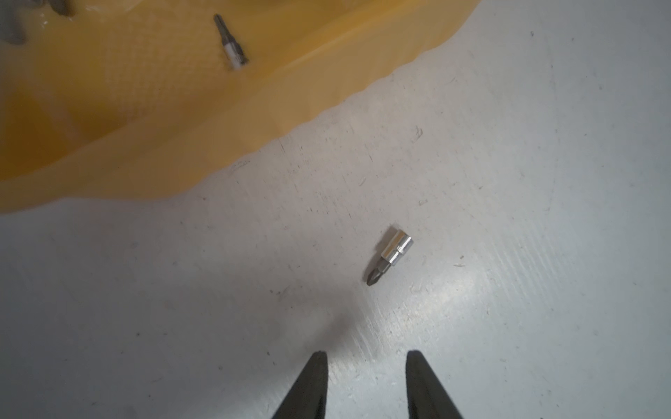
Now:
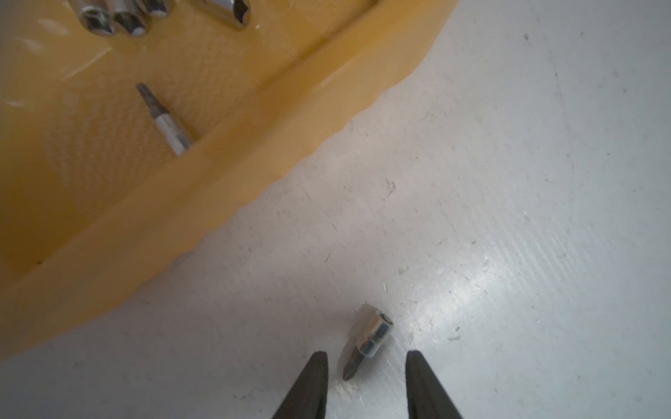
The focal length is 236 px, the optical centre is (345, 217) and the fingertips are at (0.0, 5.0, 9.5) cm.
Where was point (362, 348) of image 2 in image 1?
[387, 256]
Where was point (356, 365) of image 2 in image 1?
[381, 271]
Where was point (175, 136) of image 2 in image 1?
[239, 62]
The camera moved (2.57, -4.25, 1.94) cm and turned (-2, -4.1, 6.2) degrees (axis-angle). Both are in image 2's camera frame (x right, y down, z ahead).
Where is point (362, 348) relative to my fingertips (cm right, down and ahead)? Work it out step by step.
Same point in image 1: (387, 256)
Lens distortion: small
With the camera's turn undone = (387, 256) rotated by (2, 4.1, -6.2) degrees = (408, 242)
Parallax in y = 242 − 348 = -106 px
Pixels from centre = 242 − 217 = 25 px
Depth = (focal length × move down − pixels from centre × move ahead) ÷ parallax = (236 × (-4.25) − 25 × 1.94) ÷ (-106) = (-1003 − 48.5) ÷ (-106) = -1051.5 ÷ (-106) = 9.9 cm
Right of the camera ≈ 0.7 cm
Down from the camera ≈ 5.2 cm
Offset = (right, down, depth) − fingertips = (0.7, 5.2, 9.9) − (0.0, 5.0, 9.5) = (0.7, 0.2, 0.4) cm
Between the fingers? yes
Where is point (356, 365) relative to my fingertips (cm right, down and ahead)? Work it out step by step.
Same point in image 1: (381, 271)
Lens distortion: small
With the camera's turn undone = (381, 271) rotated by (2, 4.1, -6.2) degrees = (403, 258)
Parallax in y = 258 − 365 = -107 px
Pixels from centre = 258 − 217 = 41 px
Depth = (focal length × move down − pixels from centre × move ahead) ÷ parallax = (236 × (-4.25) − 41 × 1.94) ÷ (-107) = (-1003 − 79.54) ÷ (-107) = -1082.54 ÷ (-107) = 10.1 cm
Right of the camera ≈ 0.4 cm
Down from the camera ≈ 6.0 cm
Offset = (right, down, depth) − fingertips = (0.4, 6.0, 10.1) − (0.0, 5.0, 9.5) = (0.4, 1.0, 0.6) cm
Between the fingers? maybe
